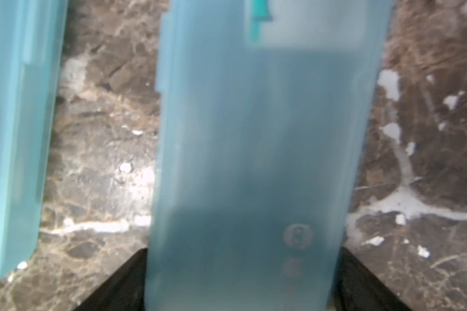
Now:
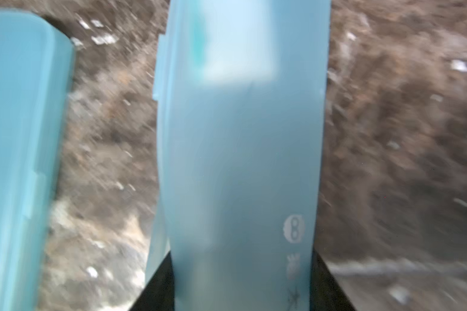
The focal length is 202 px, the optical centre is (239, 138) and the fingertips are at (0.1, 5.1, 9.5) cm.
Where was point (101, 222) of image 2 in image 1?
[138, 99]
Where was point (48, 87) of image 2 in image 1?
out of view
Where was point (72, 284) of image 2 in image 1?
[92, 175]
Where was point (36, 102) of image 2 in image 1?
out of view
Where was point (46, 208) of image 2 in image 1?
[54, 66]
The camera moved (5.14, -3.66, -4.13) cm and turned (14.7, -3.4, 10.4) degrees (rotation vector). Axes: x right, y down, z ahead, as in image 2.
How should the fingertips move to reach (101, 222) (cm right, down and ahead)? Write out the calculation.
Match in image 1: (138, 99)
Lens distortion: small, but non-square pixels can throw off triangulation
Depth by eye: about 13.1 cm
Right of the camera: about -9.0 cm
Down from the camera: about 5.1 cm
Offset = (right, down, depth) - fingertips = (-9.0, 5.1, 13.1) - (0.1, 5.1, 9.5) = (-9.1, 0.0, 3.6) cm
Is that point where the fingertips would close? no
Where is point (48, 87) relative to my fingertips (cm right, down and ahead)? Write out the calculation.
Match in image 1: out of view, so can't triangulate
Depth by eye: about 12.8 cm
Right of the camera: about -12.1 cm
Down from the camera: about -3.0 cm
Offset = (right, down, depth) - fingertips = (-12.1, -3.0, 12.8) - (0.1, 5.1, 9.5) = (-12.2, -8.1, 3.3) cm
Is that point where the fingertips would close? no
